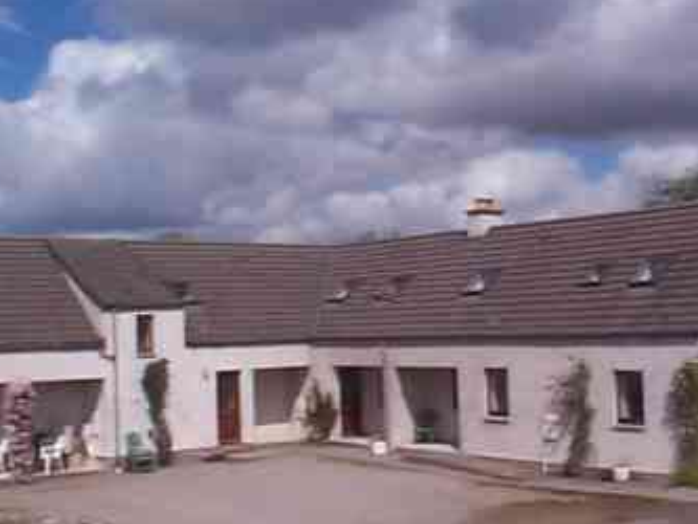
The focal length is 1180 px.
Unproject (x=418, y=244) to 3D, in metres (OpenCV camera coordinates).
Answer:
(1.94, -0.50, 33.15)

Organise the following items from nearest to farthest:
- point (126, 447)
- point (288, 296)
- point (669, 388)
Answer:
point (669, 388) → point (126, 447) → point (288, 296)

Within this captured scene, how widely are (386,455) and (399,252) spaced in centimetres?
673

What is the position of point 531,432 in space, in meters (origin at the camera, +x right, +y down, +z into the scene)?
(4.02, 3.77, 26.02)

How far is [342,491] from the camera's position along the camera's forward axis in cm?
2367

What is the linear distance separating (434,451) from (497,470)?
10.5 feet

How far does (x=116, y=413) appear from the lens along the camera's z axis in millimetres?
28895

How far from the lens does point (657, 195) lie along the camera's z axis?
6392 centimetres

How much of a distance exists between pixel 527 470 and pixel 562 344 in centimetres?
286

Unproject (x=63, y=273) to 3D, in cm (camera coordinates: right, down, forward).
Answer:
(-748, 30, 3099)

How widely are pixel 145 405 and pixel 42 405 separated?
251 cm

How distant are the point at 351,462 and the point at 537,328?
5747 millimetres

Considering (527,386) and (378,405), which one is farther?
(378,405)

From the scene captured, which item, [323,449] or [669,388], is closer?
[669,388]

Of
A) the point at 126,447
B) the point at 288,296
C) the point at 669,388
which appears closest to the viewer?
the point at 669,388

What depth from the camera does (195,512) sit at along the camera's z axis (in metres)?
21.6

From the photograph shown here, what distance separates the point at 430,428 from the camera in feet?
98.3

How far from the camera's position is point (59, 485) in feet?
86.5

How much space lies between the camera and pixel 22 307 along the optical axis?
95.6ft

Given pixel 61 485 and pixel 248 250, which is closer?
pixel 61 485

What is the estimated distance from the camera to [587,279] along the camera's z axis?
26.2 meters

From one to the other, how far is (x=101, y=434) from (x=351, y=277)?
359 inches

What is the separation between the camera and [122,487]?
25.6 metres
